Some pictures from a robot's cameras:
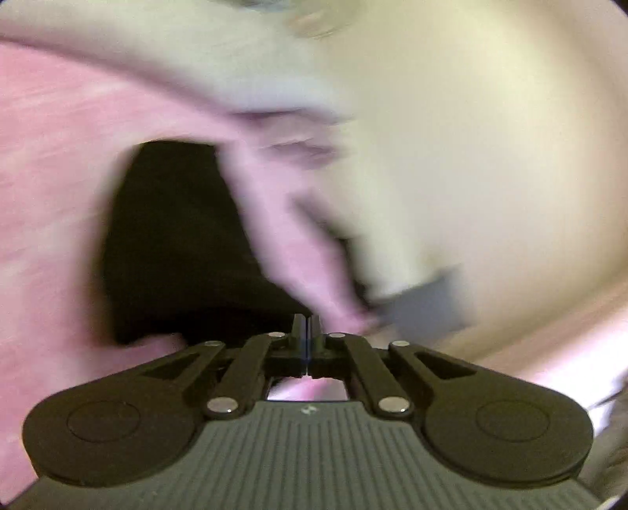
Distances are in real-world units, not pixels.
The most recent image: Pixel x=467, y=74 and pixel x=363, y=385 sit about 145.4 centimetres from each other.
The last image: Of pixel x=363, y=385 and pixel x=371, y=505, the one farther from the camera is pixel x=363, y=385.
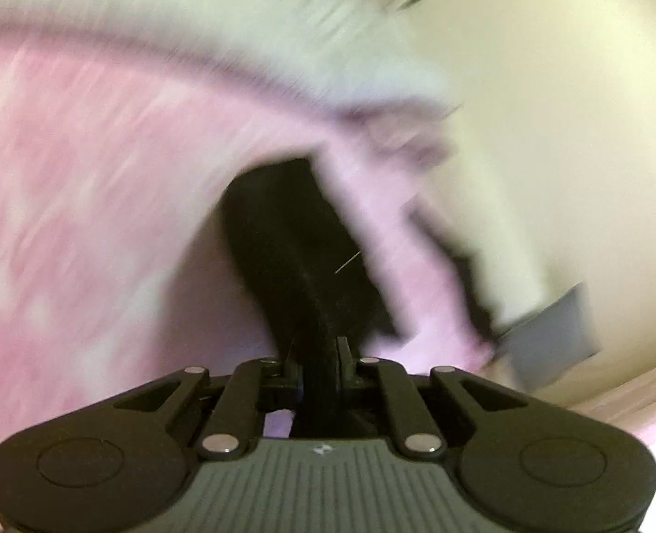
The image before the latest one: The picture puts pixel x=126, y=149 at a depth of 38.2 centimetres.
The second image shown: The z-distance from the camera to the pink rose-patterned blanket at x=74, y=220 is 26.8 centimetres.
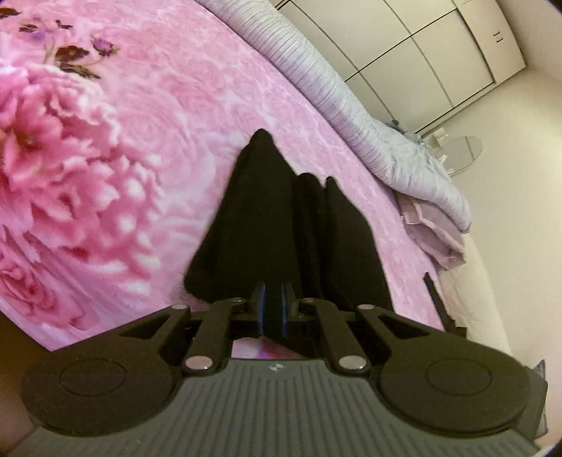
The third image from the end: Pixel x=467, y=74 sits 100.2 centimetres from the camera.
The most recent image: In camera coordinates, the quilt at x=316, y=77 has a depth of 75.5 centimetres.
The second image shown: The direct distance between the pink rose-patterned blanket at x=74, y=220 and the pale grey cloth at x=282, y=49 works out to 53.5 centimetres.
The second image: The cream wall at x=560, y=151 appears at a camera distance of 103.3 centimetres.
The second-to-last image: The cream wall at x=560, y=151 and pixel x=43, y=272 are 145.0 centimetres apart.
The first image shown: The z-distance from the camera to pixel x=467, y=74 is 100.2 centimetres.
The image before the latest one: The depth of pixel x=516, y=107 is 110.4 centimetres.
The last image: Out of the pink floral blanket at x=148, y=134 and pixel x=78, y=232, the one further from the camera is the pink floral blanket at x=148, y=134.
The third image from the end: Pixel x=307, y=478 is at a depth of 4.3 centimetres.
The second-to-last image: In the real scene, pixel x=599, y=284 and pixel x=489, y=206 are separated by 55.0 centimetres, point to point.
